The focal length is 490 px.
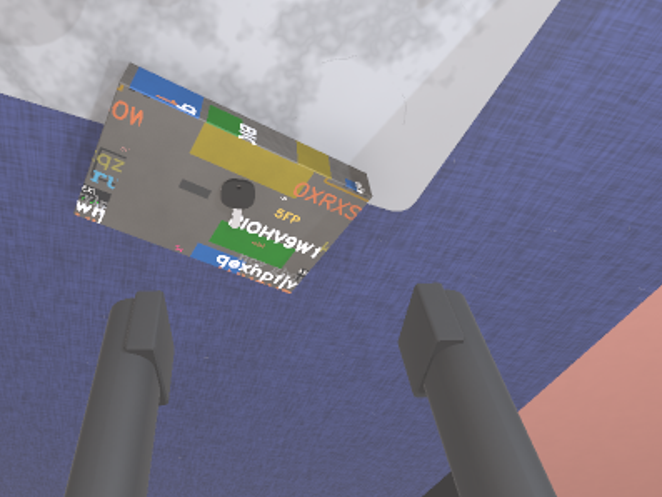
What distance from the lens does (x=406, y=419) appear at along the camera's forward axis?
2.211 feet

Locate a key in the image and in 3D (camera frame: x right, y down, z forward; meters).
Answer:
[237, 197], at (-0.070, -0.038, 0.355)

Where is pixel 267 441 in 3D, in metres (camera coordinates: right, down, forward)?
(-0.092, 0.268, 0.695)

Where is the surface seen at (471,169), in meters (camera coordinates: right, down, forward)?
(0.107, -0.063, 0.404)

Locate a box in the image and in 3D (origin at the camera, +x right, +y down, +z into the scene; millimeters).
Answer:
[187, 169], at (-103, -57, 337)

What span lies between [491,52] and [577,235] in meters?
0.20

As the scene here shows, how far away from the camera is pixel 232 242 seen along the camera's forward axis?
389 millimetres

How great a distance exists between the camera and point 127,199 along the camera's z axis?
0.35 metres

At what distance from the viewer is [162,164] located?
332 millimetres

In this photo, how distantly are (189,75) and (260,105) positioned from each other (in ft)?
0.18

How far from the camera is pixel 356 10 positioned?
308mm

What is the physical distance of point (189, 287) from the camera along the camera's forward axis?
18.44 inches

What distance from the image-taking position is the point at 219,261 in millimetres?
402

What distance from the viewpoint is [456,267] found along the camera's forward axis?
1.578ft
